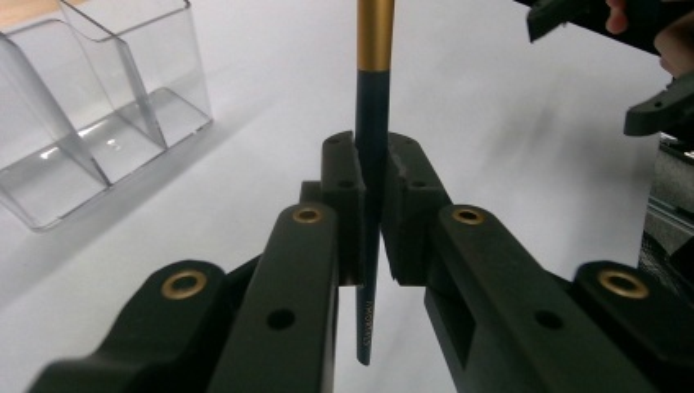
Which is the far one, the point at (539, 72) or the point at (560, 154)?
the point at (539, 72)
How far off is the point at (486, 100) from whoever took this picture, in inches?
12.8 inches
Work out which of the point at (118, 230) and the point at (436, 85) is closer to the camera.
the point at (118, 230)
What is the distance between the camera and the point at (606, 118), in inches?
13.1 inches
